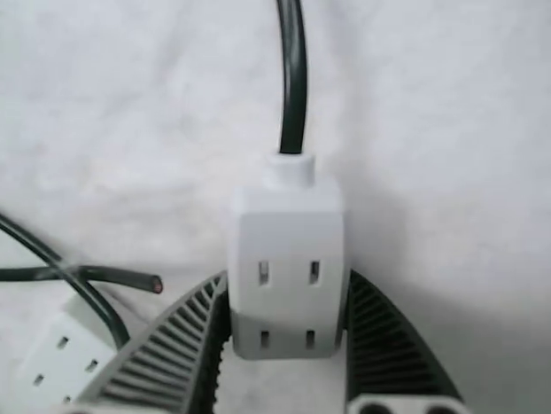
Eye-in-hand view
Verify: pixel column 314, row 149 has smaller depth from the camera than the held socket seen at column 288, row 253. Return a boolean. false
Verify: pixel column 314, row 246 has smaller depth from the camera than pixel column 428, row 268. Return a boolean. true
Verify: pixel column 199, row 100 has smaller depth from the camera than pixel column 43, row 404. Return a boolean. true
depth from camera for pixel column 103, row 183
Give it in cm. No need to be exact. 14
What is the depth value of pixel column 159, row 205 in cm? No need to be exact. 14
